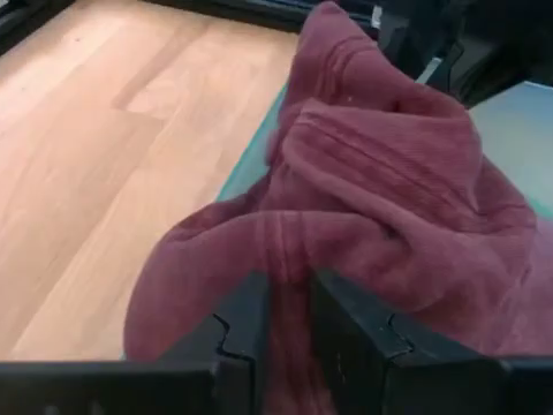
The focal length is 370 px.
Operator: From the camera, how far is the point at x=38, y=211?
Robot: 19.0 cm
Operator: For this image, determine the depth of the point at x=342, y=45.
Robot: 14.2 cm
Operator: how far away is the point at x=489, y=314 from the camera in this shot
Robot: 10.7 cm
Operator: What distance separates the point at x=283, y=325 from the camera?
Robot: 9.8 cm
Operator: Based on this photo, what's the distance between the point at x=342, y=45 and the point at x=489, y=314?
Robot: 10.3 cm
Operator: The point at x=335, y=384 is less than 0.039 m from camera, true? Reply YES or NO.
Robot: NO
